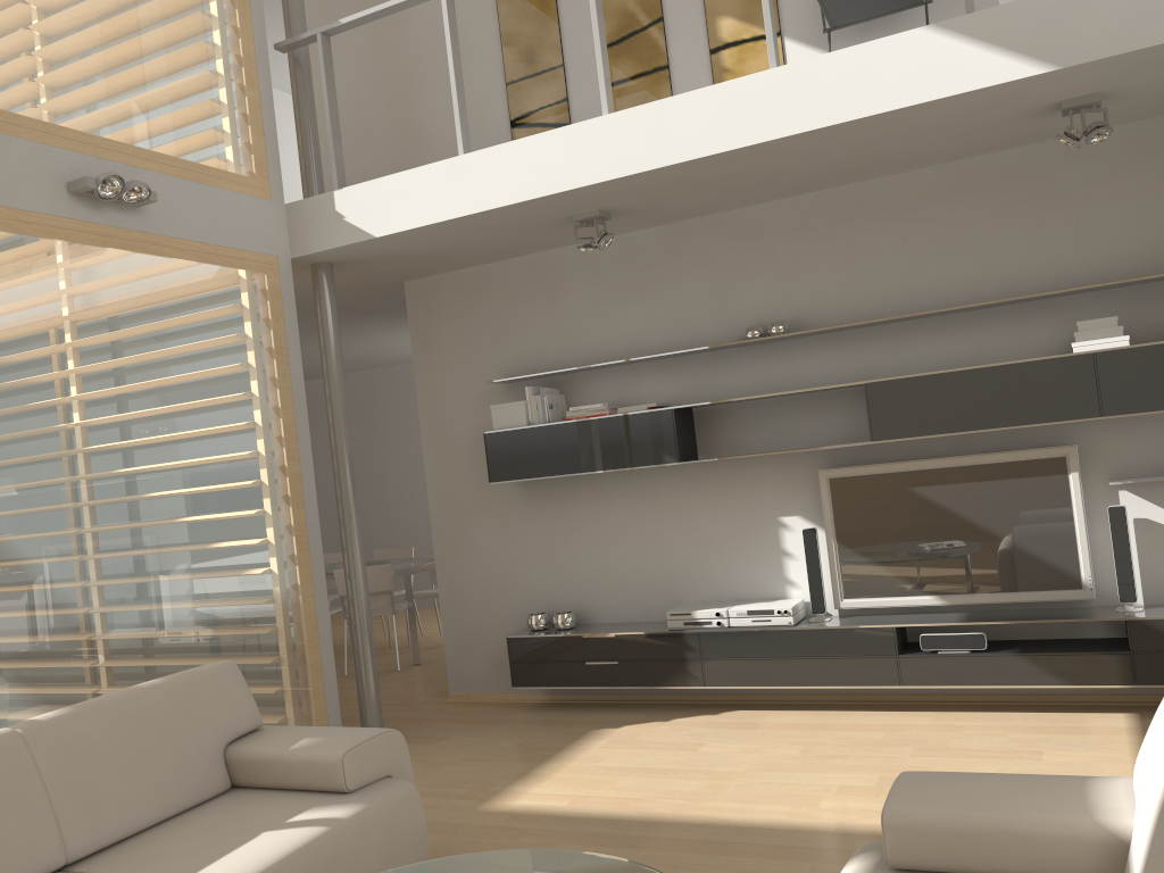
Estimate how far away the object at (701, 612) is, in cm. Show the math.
Opposite edges: (666, 614), (728, 612)
True span ≈ 33.9 cm
Span in the image = sqrt((728 - 666)^2 + (614 - 612)^2) = 62 px
Focal length ≈ 1010 px
Distance from the camera = focal length * true span / span in the image = 1010 * 33.9 / 62 = 552.2 cm
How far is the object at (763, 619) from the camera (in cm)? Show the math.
Opposite edges: (729, 624), (806, 615)
True span ≈ 41.6 cm
Span in the image = sqrt((806 - 729)^2 + (624 - 615)^2) = 78 px
Distance from the camera = focal length * true span / span in the image = 1010 * 41.6 / 78 = 538.7 cm
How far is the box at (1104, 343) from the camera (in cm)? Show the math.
Opposite edges: (1072, 348), (1130, 340)
True span ≈ 26.9 cm
Span in the image = sqrt((1130 - 1072)^2 + (348 - 340)^2) = 59 px
Distance from the camera = focal length * true span / span in the image = 1010 * 26.9 / 59 = 460.5 cm
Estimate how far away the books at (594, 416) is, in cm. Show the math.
Opposite edges: (565, 416), (617, 413)
True span ≈ 29.3 cm
Span in the image = sqrt((617 - 565)^2 + (416 - 413)^2) = 52 px
Distance from the camera = focal length * true span / span in the image = 1010 * 29.3 / 52 = 569.1 cm
